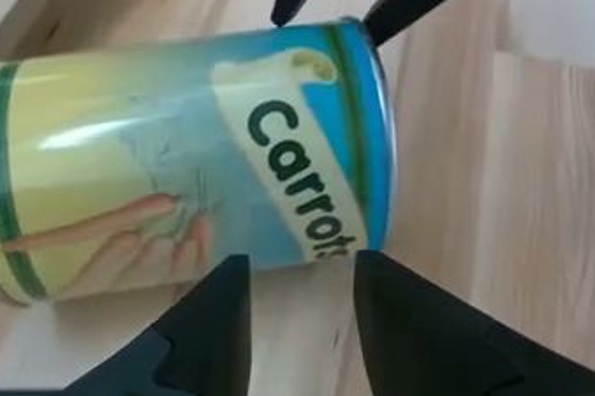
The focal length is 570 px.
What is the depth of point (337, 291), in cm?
17.6
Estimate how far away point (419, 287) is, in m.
0.087
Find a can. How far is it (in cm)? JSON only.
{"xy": [182, 162], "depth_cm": 12.8}
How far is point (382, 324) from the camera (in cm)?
8.8
